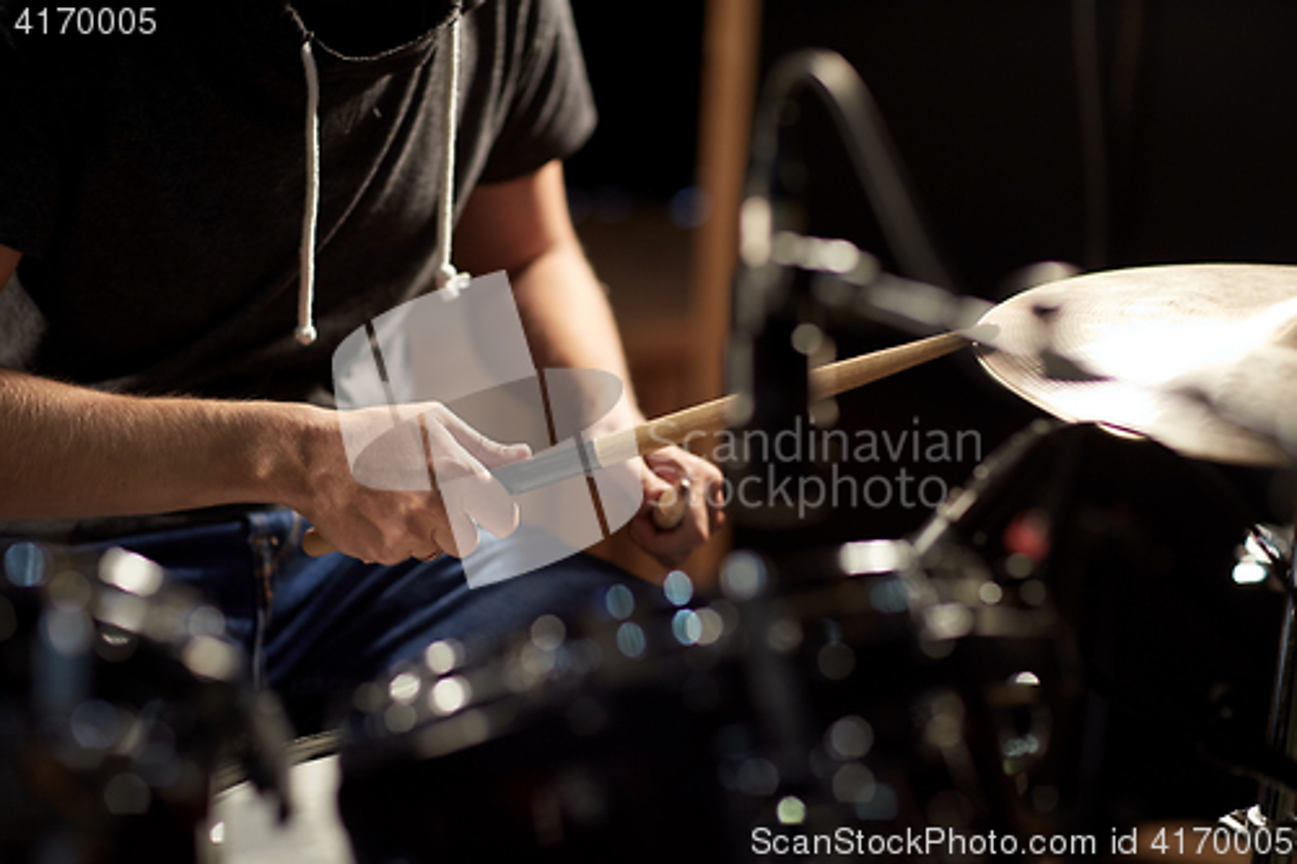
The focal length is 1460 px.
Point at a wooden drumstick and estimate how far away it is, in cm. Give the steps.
Pixel: (696, 421)
Edges: (302, 546), (971, 333)
Size in pixels = sqrt((971 - 302)**2 + (546 - 333)**2) = 702 px
Actual size ~ 37.0 cm
Distance = focal length * actual size / size in pixels = 1460 * 37.0 / 702 = 77.0 cm
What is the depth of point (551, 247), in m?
1.071
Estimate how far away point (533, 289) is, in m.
1.044
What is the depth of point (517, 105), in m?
1.023
